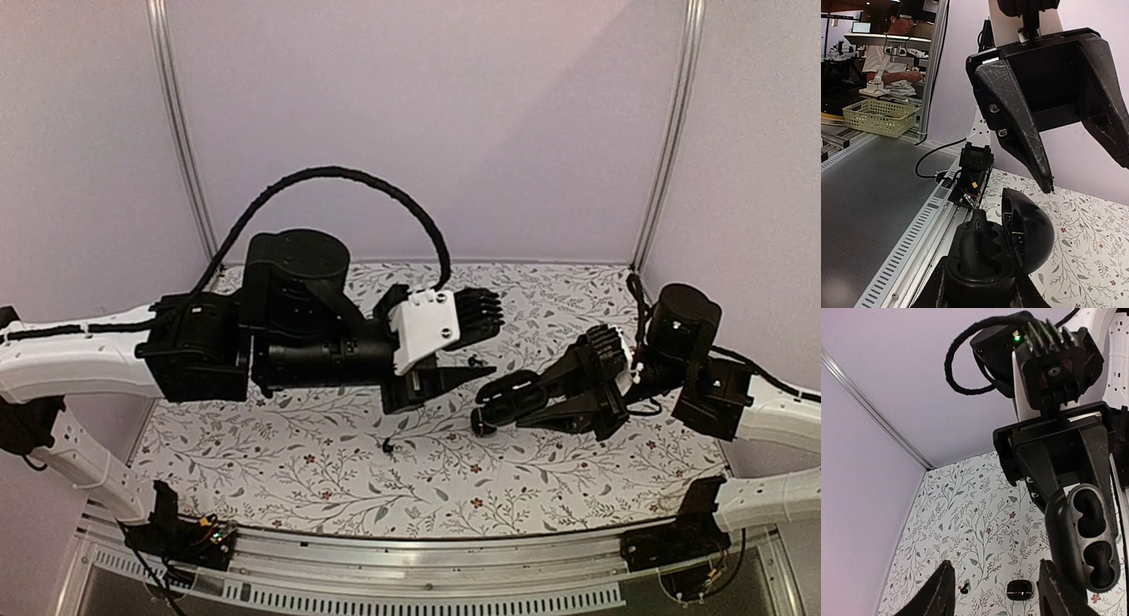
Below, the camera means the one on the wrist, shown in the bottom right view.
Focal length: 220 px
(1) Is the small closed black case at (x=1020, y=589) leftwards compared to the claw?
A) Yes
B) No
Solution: B)
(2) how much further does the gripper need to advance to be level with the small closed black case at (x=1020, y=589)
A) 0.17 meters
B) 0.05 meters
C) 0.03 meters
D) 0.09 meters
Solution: A)
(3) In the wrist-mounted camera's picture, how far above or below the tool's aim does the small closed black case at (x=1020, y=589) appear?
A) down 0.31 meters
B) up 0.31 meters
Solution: A)
